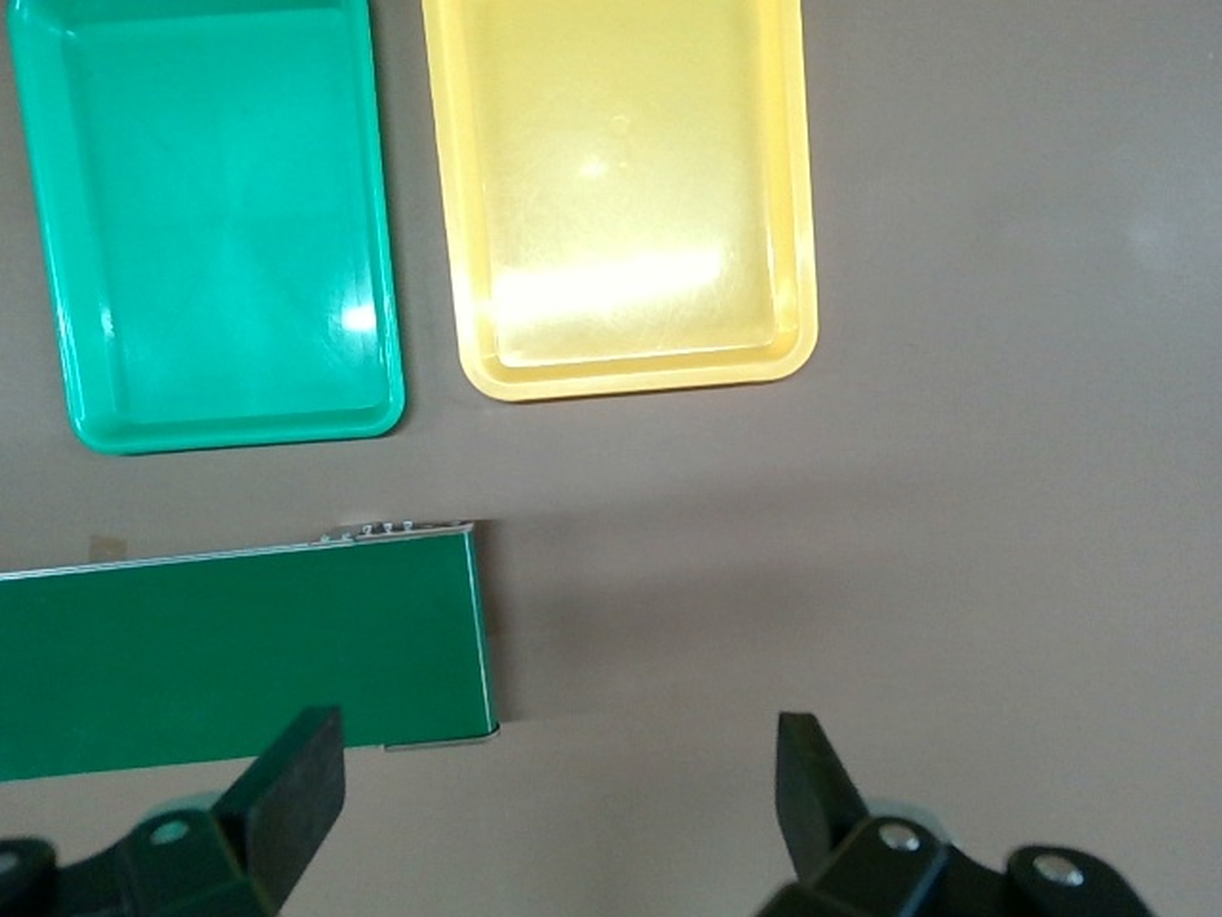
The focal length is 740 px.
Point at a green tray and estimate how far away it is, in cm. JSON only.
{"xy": [201, 132], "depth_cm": 55.1}
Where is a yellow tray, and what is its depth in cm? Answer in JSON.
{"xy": [621, 138], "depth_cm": 55.2}
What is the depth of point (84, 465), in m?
0.578
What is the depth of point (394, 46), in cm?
54.5
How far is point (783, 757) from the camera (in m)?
0.143
